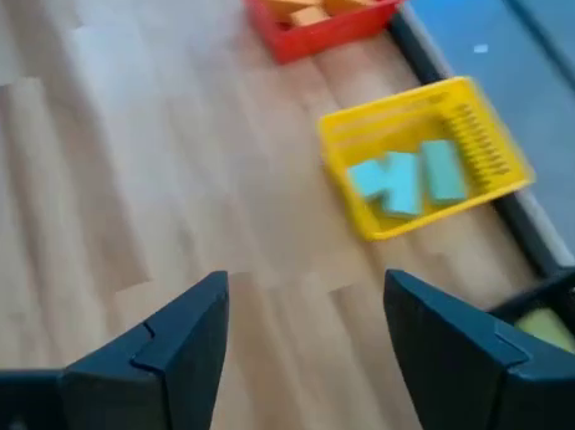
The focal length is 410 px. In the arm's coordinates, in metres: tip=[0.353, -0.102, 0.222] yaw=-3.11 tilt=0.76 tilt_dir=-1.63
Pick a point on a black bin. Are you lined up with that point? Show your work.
Black bin: pixel (564, 320)
Spot straight below the gripper: (261, 353)
Offset right in the image ≈ 0.256 m
Offset up in the image ≈ 0.027 m
Image right, in the arm's axes = (cos(yaw), sin(yaw)) = (cos(-3.11), sin(-3.11)) = (-1.000, -0.032)
Image up, in the arm's axes = (-sin(yaw), cos(yaw)) = (0.032, -1.000)
Move = offset right × image right + offset up × image up = 0.256 × (-1.000, -0.032) + 0.027 × (0.032, -1.000) = (-0.255, -0.035) m
Target = tip + move = (0.353, -0.102) + (-0.255, -0.035) = (0.098, -0.137) m
Length of the move = √((-0.255)² + (-0.035)²) = 0.257 m
Lined up (within 0.02 m)? 0.257 ≥ 0.02, so no
